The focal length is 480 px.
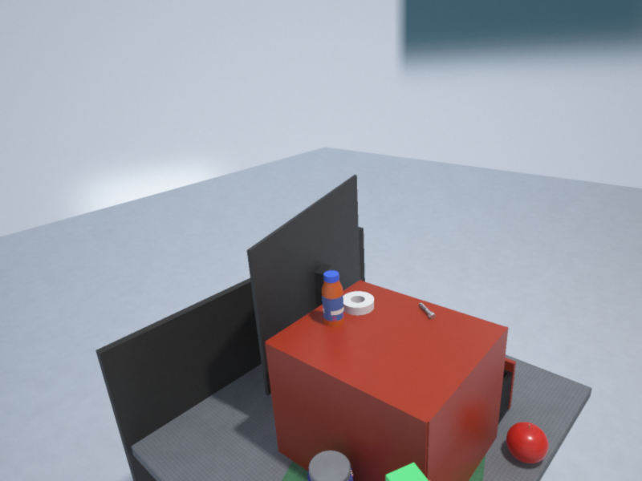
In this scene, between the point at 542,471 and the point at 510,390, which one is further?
the point at 510,390

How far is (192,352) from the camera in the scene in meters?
1.161

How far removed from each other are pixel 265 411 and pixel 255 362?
18.3 centimetres

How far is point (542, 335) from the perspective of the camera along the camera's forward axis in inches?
95.26

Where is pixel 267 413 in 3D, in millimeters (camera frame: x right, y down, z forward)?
(-130, 422, 1166)

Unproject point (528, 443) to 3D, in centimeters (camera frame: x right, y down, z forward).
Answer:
(41.5, 40.7, 95.5)

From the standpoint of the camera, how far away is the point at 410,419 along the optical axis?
0.745 metres

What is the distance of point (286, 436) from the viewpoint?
1009mm

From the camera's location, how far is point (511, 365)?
3.521 ft

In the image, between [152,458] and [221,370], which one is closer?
[152,458]

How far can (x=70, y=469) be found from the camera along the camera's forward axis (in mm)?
1811

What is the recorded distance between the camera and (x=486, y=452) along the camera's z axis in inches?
39.99

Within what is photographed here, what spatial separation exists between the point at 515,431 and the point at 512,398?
194 millimetres

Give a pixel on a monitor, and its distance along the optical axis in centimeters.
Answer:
(303,263), 117.1 centimeters

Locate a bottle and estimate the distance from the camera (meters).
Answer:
(332, 300), 0.956 meters

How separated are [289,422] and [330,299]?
27.3 centimetres

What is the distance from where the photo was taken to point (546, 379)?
1.218m

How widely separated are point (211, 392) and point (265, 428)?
197 mm

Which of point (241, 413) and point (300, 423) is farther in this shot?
point (241, 413)
